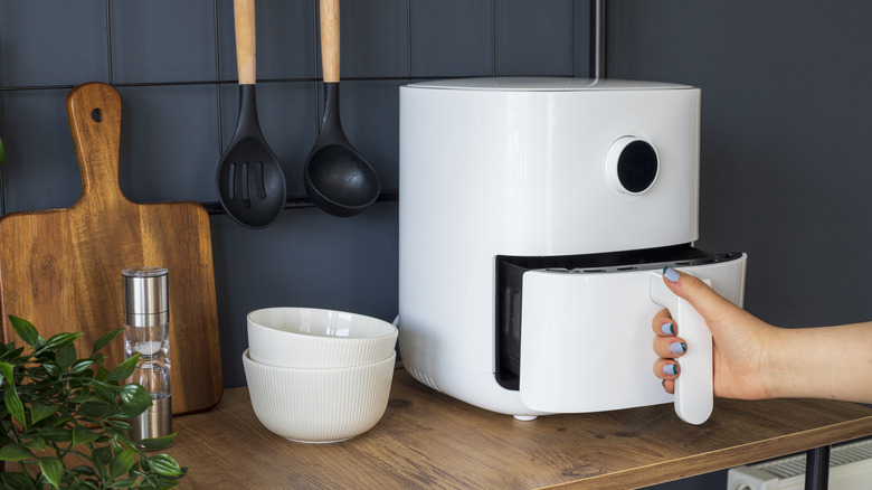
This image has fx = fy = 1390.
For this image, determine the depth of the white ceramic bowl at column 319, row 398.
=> roughly 1.21m
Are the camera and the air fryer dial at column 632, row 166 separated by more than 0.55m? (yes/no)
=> yes
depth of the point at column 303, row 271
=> roughly 1.44m
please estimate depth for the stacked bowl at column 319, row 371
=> roughly 1.21m
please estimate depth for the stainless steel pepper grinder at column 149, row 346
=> roughly 1.23m
